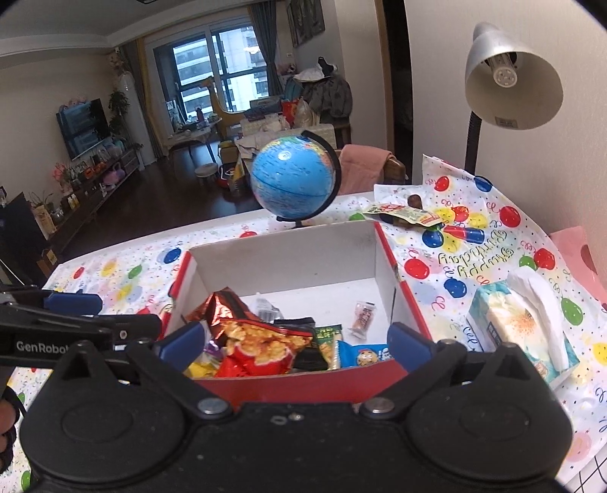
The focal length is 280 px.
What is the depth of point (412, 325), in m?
0.266
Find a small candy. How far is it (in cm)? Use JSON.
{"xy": [362, 314], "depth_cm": 37.6}
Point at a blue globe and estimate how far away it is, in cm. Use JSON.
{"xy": [294, 180], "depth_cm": 40.0}
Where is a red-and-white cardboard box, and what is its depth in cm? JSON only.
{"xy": [288, 250], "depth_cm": 40.2}
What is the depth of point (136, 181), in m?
3.520
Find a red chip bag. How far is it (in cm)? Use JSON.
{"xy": [258, 348], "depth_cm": 25.7}
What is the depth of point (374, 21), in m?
1.408
